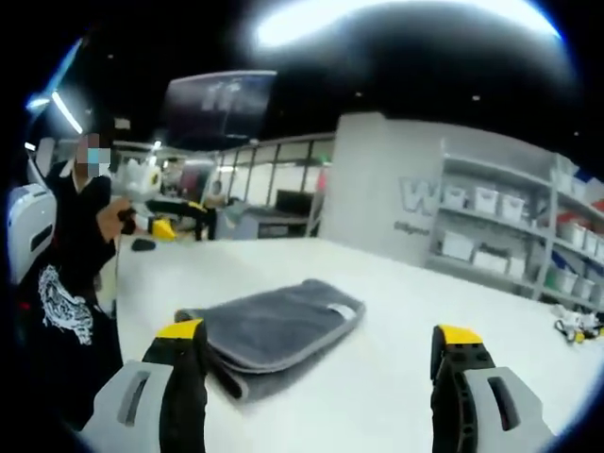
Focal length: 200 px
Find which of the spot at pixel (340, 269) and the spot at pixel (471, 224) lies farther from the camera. the spot at pixel (471, 224)
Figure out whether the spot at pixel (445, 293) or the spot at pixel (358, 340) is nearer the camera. the spot at pixel (358, 340)
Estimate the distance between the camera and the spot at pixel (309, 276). approx. 60.2 cm
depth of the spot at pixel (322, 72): approx. 201.5 cm
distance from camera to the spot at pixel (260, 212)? approx. 253.3 cm
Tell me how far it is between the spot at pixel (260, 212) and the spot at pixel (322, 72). approx. 212.5 cm
